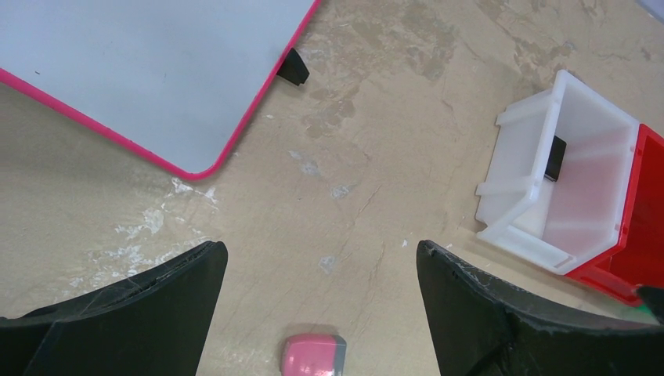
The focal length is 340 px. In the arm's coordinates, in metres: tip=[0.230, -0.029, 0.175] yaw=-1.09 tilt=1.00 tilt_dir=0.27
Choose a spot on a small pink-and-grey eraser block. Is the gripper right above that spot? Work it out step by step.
Small pink-and-grey eraser block: pixel (314, 357)
Going straight down, the gripper lands at: (270, 241)
Gap right in the image ≈ 0.037 m
Gap up in the image ≈ -0.098 m
Image right, in the arm's axes = (cos(yaw), sin(yaw)) = (cos(-1.09), sin(-1.09)) = (0.462, -0.887)
Image up, in the arm's axes = (-sin(yaw), cos(yaw)) = (0.887, 0.462)
Move = gap right × image right + gap up × image up = 0.037 × (0.462, -0.887) + (-0.098) × (0.887, 0.462) = (-0.070, -0.078) m
Target = tip + move = (0.230, -0.029) + (-0.070, -0.078) = (0.160, -0.107) m
Distance to move = √((-0.070)² + (-0.078)²) = 0.105 m
Lined up (within 0.02 m)? 0.105 ≥ 0.02, so no
